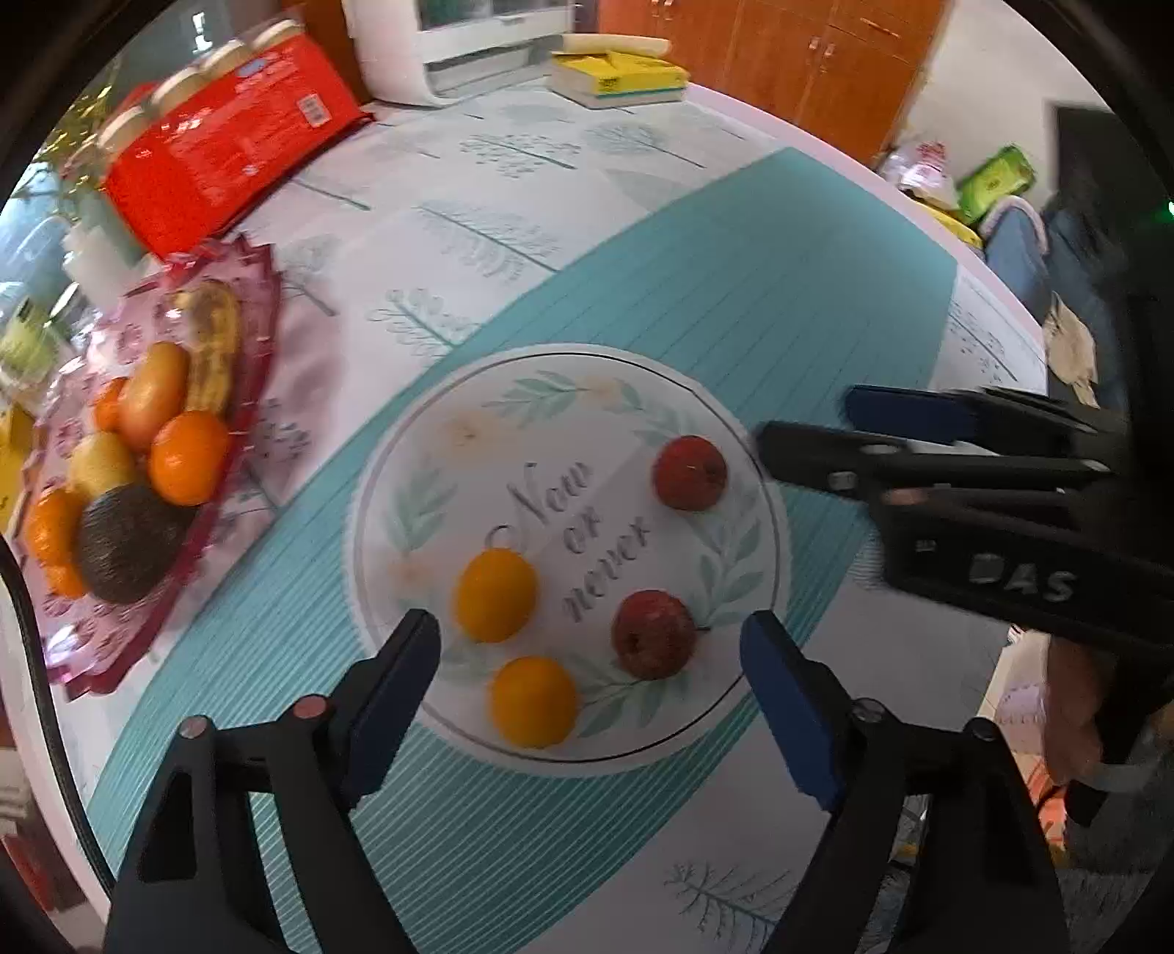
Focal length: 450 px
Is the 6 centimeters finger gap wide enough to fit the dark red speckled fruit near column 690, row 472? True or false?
true
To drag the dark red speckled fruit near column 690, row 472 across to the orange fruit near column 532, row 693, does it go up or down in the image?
down
